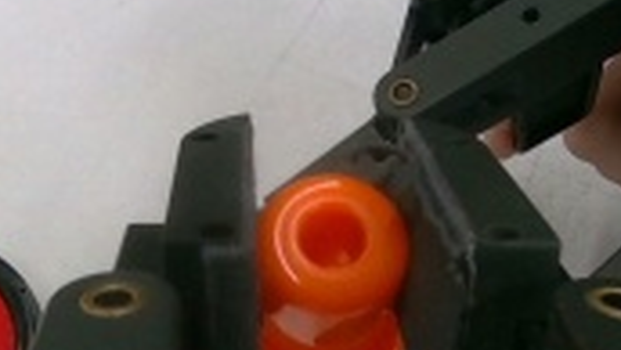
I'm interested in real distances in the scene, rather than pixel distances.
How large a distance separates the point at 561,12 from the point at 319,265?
60 millimetres

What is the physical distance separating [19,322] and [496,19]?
12.6 centimetres

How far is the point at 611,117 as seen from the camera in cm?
17.4

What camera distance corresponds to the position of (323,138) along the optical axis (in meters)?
0.253

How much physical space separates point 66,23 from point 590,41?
0.188 m

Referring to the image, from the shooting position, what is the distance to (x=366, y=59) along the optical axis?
11.05 inches

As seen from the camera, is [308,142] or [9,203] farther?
[308,142]

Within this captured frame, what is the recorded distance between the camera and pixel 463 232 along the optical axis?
0.274ft

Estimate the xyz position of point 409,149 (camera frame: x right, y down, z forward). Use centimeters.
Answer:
(1.3, -0.3, 10.6)

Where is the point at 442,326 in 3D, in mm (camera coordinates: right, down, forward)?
(15, 17, 86)

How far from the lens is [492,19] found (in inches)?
5.25

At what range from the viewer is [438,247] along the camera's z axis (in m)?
0.091

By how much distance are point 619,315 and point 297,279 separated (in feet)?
0.130

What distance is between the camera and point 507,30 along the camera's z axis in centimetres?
13.2

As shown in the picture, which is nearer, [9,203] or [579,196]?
[9,203]

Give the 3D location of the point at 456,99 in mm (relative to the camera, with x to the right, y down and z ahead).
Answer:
(24, -12, 133)

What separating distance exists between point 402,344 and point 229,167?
0.034 meters

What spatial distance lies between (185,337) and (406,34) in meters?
0.082

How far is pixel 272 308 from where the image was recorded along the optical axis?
0.331 ft

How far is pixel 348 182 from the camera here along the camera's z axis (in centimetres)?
10.4
